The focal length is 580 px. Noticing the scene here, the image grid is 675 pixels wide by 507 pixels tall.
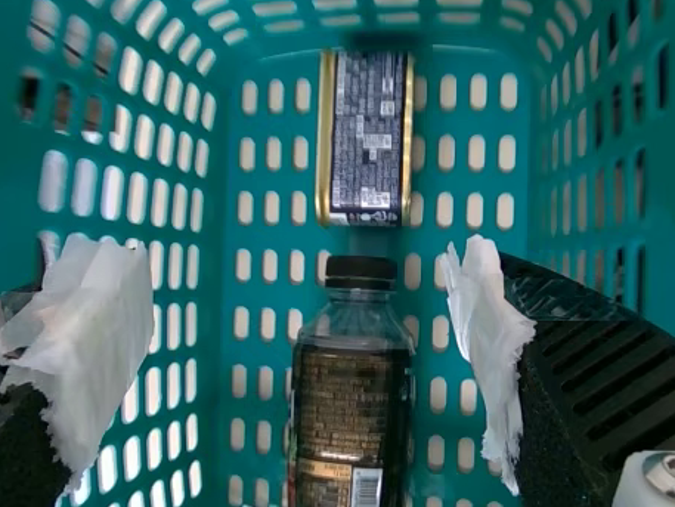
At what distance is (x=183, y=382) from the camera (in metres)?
0.33

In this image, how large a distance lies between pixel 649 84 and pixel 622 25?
0.122ft

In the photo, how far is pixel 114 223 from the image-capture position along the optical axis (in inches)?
10.73

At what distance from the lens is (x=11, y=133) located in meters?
0.21

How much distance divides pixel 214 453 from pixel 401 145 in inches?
8.89

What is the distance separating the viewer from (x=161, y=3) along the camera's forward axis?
28.7 cm

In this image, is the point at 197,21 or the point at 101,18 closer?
the point at 101,18

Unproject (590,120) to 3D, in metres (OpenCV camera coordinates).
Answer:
(0.109, -0.058, 0.249)

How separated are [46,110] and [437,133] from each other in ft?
0.70

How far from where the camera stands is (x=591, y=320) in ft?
0.32

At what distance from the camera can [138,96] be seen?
0.29 metres

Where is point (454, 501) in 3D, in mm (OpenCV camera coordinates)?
(70, 149, 342)

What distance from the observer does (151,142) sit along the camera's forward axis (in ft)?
0.98

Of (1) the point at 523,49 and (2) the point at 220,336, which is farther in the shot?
(2) the point at 220,336

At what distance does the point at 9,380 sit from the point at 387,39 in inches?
12.17

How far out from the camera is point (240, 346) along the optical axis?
0.37 meters

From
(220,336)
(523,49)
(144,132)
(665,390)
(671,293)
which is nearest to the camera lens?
(665,390)

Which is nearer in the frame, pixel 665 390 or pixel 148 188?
pixel 665 390

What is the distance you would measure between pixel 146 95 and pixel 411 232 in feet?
0.55

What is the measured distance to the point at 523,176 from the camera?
341mm

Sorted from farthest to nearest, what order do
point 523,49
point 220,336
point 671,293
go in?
1. point 220,336
2. point 523,49
3. point 671,293

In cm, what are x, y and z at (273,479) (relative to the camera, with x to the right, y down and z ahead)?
(-4.1, 14.4, 36.4)

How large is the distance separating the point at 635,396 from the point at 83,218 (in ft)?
0.77
